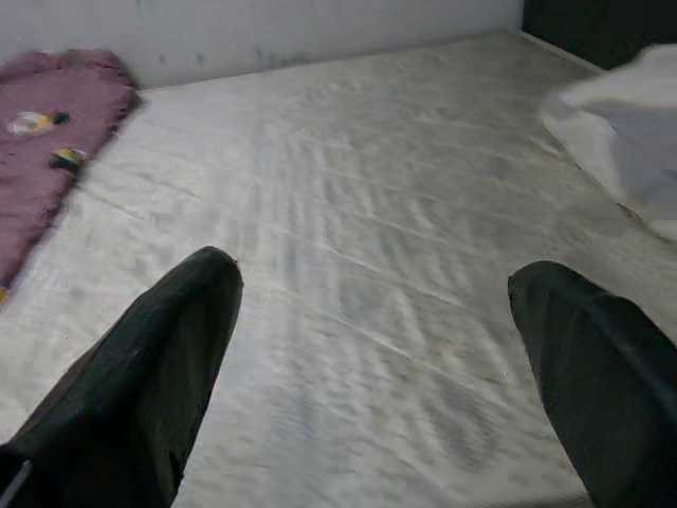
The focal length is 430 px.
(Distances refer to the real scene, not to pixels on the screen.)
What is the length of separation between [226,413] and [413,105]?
32.04 inches

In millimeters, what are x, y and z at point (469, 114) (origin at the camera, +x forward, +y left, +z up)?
(935, -282, 297)

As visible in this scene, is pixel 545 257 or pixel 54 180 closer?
pixel 545 257

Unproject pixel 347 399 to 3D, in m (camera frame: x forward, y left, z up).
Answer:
(0.434, -0.008, -0.149)

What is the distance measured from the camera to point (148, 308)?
7.2 cm

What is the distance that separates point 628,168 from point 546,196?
113mm

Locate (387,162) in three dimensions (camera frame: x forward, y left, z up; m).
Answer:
(0.808, -0.090, 0.166)

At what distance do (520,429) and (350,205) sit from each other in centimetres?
42.1

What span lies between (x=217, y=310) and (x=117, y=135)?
1184 mm

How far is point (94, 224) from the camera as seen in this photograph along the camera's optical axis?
76.9 cm

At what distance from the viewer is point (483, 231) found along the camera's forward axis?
61.9 cm

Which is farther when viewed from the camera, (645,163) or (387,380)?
(645,163)

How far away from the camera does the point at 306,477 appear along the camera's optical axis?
0.38 metres

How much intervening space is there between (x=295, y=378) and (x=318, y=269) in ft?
0.57

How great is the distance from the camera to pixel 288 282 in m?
0.58

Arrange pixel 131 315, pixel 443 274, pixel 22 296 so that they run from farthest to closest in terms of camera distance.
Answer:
pixel 22 296 > pixel 443 274 > pixel 131 315

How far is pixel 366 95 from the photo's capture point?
1.09 meters

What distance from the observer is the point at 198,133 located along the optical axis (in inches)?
40.66

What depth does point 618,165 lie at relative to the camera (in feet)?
2.00

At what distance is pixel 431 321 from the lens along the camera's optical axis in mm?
499

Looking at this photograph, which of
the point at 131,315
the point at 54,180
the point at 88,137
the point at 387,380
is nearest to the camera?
the point at 131,315

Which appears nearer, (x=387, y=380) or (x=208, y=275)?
(x=208, y=275)

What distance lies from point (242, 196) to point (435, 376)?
1.597 feet
